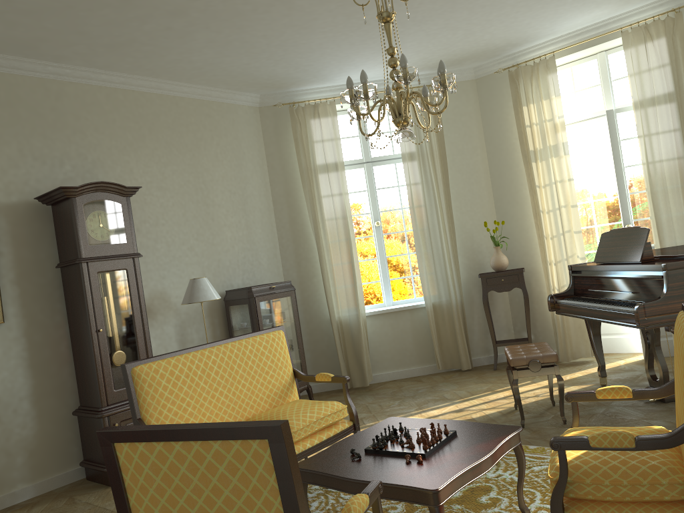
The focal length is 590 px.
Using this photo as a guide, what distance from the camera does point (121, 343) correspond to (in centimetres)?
495

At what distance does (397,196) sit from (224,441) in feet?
19.9

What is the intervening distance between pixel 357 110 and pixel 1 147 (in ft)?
10.5

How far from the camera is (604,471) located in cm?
230

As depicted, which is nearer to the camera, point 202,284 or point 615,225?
point 202,284

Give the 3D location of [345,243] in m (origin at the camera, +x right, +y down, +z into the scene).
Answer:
(0.04, -0.15, 6.93)

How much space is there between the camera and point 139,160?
19.1 ft

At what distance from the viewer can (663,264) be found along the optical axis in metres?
4.12

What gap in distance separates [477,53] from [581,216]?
2.23 meters

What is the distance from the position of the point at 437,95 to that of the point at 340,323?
116 inches

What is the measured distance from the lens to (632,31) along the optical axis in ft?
19.6

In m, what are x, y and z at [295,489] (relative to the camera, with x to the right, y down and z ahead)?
(-0.13, 0.64, 1.62)

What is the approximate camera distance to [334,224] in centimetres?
699

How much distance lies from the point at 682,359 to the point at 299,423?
2.24m

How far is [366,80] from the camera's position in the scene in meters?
3.18

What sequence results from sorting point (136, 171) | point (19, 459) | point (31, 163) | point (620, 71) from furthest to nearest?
point (620, 71) → point (136, 171) → point (31, 163) → point (19, 459)

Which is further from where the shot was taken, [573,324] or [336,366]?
[336,366]

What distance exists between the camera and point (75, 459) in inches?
198

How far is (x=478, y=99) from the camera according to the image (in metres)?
7.31

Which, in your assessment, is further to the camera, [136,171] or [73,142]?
[136,171]

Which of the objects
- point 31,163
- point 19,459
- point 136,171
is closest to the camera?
point 19,459

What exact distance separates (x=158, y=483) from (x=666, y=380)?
14.3 feet

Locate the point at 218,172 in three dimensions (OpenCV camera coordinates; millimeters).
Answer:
(-1369, -926, 6545)
